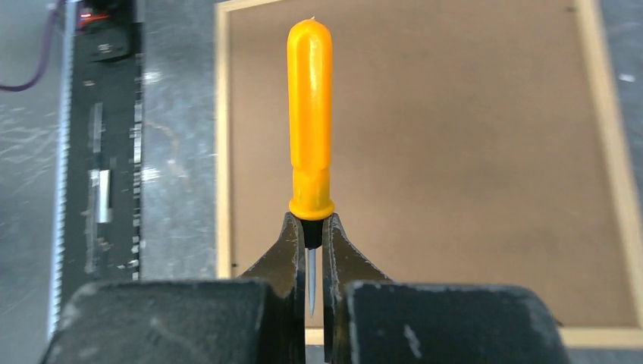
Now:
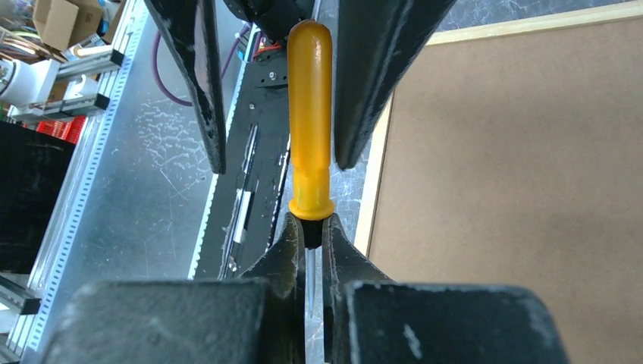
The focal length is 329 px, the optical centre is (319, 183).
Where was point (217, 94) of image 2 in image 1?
moved
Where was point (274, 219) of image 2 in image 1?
[137, 191]
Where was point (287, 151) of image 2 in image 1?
[137, 122]
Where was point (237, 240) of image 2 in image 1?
[102, 220]
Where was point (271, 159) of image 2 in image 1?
[123, 134]
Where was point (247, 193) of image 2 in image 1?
[104, 172]
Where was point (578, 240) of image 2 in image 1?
[379, 147]
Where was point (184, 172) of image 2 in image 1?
[20, 166]
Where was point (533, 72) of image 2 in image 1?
[334, 25]
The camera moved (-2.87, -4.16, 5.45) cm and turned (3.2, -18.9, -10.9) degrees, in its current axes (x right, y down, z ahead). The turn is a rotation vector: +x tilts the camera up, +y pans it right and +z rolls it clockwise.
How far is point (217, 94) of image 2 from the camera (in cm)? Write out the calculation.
Same point in image 1: it moved, so can't triangulate
Depth ≈ 9.3 cm
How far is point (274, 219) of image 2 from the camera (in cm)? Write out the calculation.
Same point in image 1: (137, 191)
Lens distortion: small
Without the rotation = (137, 191) rotated by (-3.2, 18.9, 10.9) degrees = (260, 186)
Disparity in y = 186 − 219 = -33 px
Pixels from centre = 186 − 183 = 3 px
Depth = (focal length × move down − pixels from centre × move ahead) ÷ disparity = (329 × (-4.16) − 3 × 5.45) ÷ (-33) = (-1368.64 − 16.35) ÷ (-33) = -1384.99 ÷ (-33) = 42.0 cm
